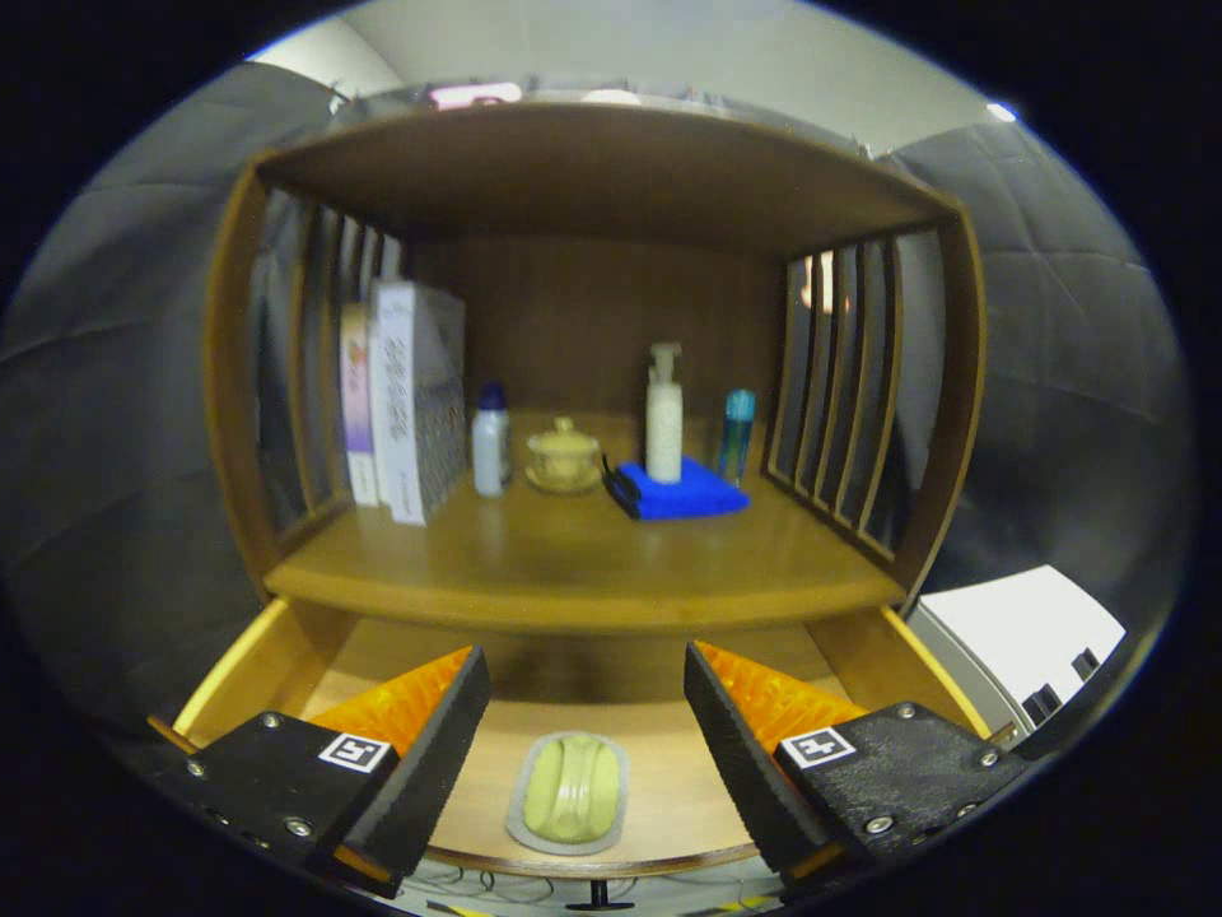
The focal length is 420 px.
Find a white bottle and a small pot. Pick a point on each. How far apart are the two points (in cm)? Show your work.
White bottle: at (663, 424), depth ≈ 47.9 cm
Small pot: at (561, 469), depth ≈ 45.8 cm
Difference in the image plane ≈ 13.2 cm
Depth difference = 47.9 - 45.8 = 2.1 cm
Straight-line distance = √(difference in the image plane² + depth difference²) = √(13.2² + 2.1²) = 13.4 cm
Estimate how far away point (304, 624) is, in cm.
27.2
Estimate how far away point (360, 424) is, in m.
0.375
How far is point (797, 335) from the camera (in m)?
0.481
